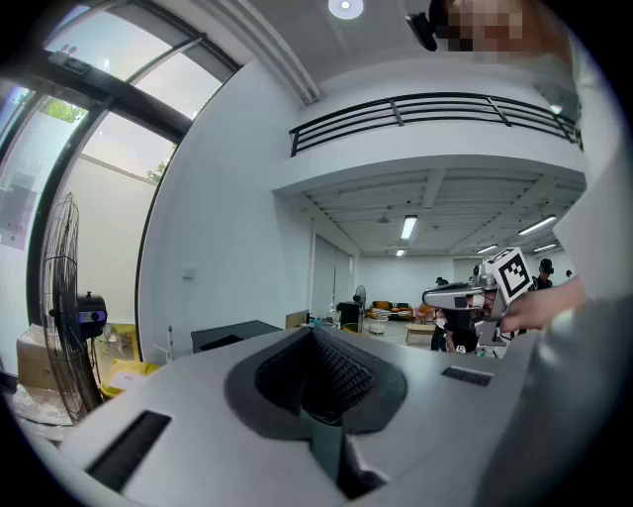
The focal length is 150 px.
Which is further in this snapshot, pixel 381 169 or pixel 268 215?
pixel 268 215

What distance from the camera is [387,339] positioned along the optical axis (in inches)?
109.95

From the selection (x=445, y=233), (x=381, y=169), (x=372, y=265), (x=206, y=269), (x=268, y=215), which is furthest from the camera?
(x=372, y=265)

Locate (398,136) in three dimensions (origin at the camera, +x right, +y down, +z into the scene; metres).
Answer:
(0.738, -1.059, 1.013)

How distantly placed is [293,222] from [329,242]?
1.265m

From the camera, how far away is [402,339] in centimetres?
270.0

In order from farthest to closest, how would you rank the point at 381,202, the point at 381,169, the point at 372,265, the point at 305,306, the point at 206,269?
1. the point at 372,265
2. the point at 305,306
3. the point at 381,202
4. the point at 381,169
5. the point at 206,269

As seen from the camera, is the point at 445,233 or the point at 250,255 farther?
the point at 445,233

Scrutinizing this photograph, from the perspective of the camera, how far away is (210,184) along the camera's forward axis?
1.033 metres

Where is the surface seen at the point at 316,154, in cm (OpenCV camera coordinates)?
(2.4, -106.7, 140.8)

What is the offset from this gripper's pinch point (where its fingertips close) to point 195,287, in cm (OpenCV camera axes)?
(-91.6, 19.1, 83.9)

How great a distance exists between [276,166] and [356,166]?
1042 millimetres

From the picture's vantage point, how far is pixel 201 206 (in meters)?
0.988

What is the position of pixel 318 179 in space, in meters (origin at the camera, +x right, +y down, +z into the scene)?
(0.043, -0.770, 1.418)

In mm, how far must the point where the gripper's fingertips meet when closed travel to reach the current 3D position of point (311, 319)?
2335

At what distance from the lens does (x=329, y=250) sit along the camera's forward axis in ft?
10.142

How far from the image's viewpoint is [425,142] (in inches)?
35.17

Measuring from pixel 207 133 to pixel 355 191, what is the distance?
1728 mm

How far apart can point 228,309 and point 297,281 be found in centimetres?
102.6

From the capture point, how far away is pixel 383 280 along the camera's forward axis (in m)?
4.331

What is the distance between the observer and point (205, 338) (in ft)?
2.288

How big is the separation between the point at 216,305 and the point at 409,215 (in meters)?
2.362

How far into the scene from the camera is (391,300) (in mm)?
4151

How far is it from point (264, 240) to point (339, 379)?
161.0 centimetres

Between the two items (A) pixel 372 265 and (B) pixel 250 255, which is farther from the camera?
(A) pixel 372 265

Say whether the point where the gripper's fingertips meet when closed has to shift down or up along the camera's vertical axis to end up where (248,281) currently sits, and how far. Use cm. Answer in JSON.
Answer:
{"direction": "down", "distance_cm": 20.3}

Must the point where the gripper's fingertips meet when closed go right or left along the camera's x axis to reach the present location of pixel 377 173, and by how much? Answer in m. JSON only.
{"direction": "right", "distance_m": 0.572}
